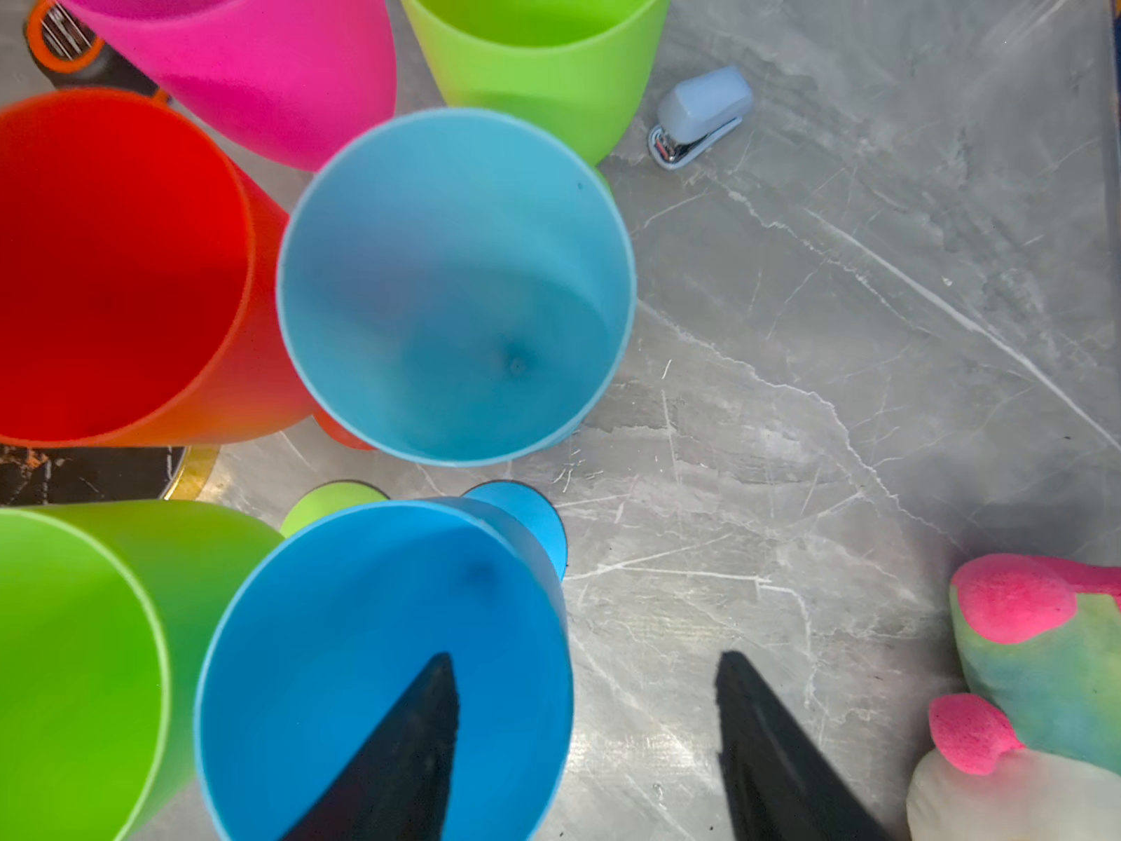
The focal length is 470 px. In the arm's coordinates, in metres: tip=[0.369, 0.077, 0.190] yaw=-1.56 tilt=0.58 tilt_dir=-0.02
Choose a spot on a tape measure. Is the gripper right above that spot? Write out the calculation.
Tape measure: at (73, 57)
Spot straight below the gripper: (585, 544)
Offset right in the image ≈ -0.278 m
Offset up in the image ≈ 0.243 m
Image right, in the arm's axes = (cos(yaw), sin(yaw)) = (cos(-1.56), sin(-1.56)) = (0.011, -1.000)
Image up, in the arm's axes = (-sin(yaw), cos(yaw)) = (1.000, 0.011)
Move = offset right * image right + offset up * image up = -0.278 * (0.011, -1.000) + 0.243 * (1.000, 0.011) = (0.240, 0.281) m
Target = tip + move = (0.369, 0.077) + (0.240, 0.281) = (0.609, 0.358) m
Length of the move = sqrt(0.240^2 + 0.281^2) = 0.370 m
Lined up (within 0.02 m)? 0.370 >= 0.02, so no
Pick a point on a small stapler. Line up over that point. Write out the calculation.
Small stapler: at (709, 103)
Spot straight below the gripper: (585, 544)
Offset right in the image ≈ 0.065 m
Offset up in the image ≈ 0.225 m
Image right, in the arm's axes = (cos(yaw), sin(yaw)) = (cos(-1.56), sin(-1.56)) = (0.011, -1.000)
Image up, in the arm's axes = (-sin(yaw), cos(yaw)) = (1.000, 0.011)
Move = offset right * image right + offset up * image up = 0.065 * (0.011, -1.000) + 0.225 * (1.000, 0.011) = (0.226, -0.063) m
Target = tip + move = (0.369, 0.077) + (0.226, -0.063) = (0.595, 0.014) m
Length of the move = sqrt(0.226^2 + (-0.063)^2) = 0.235 m
Already lined up (within 0.02 m)? 0.235 >= 0.02, so no
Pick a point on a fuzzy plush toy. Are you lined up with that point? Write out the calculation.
Fuzzy plush toy: at (1059, 757)
Spot straight below the gripper: (585, 544)
Offset right in the image ≈ 0.210 m
Offset up in the image ≈ -0.078 m
Image right, in the arm's axes = (cos(yaw), sin(yaw)) = (cos(-1.56), sin(-1.56)) = (0.011, -1.000)
Image up, in the arm's axes = (-sin(yaw), cos(yaw)) = (1.000, 0.011)
Move = offset right * image right + offset up * image up = 0.210 * (0.011, -1.000) + (-0.078) * (1.000, 0.011) = (-0.076, -0.211) m
Target = tip + move = (0.369, 0.077) + (-0.076, -0.211) = (0.293, -0.134) m
Length of the move = sqrt((-0.076)^2 + (-0.211)^2) = 0.224 m
Lined up (within 0.02 m)? 0.224 >= 0.02, so no
